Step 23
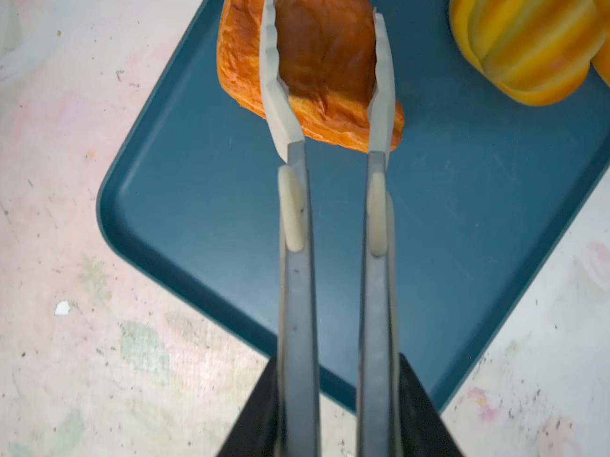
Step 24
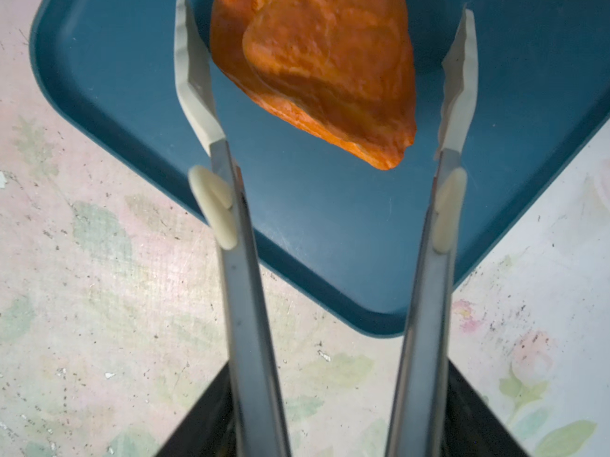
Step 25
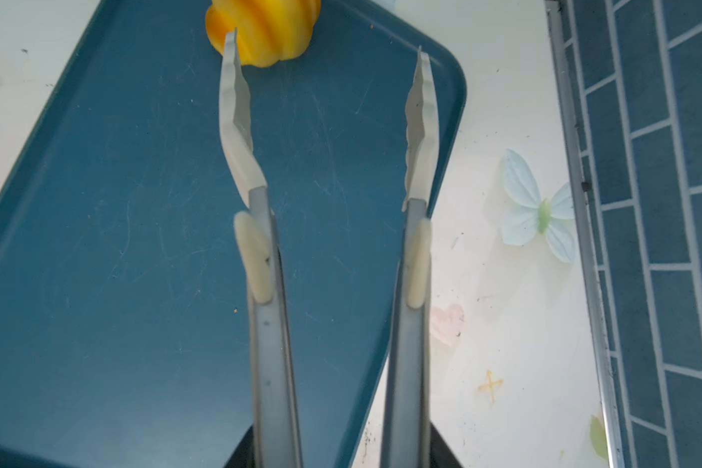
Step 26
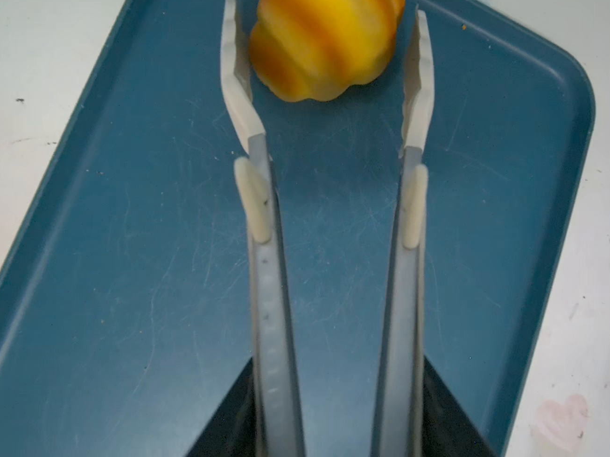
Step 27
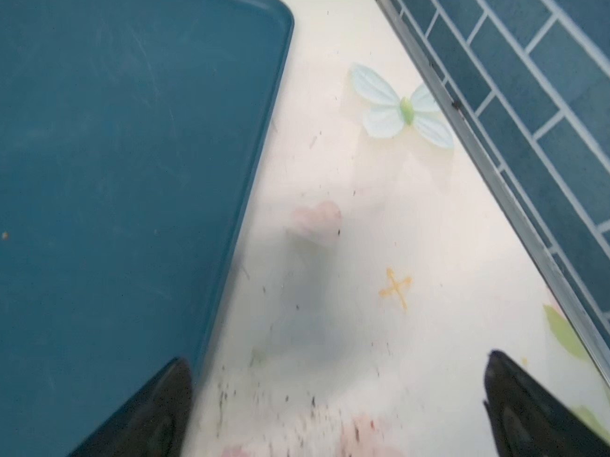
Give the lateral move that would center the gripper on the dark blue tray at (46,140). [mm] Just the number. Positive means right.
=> -177
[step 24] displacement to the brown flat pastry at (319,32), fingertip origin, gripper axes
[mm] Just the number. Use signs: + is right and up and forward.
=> (-4, 83, 76)
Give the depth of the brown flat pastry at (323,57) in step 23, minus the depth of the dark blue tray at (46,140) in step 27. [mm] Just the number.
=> -47
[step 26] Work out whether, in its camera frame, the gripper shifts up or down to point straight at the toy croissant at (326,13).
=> up
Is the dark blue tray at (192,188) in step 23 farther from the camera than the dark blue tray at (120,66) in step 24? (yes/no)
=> yes
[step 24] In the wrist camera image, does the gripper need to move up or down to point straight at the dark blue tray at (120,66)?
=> up
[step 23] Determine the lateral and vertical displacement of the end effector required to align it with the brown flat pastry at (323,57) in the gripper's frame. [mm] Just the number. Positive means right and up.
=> (-2, 73)
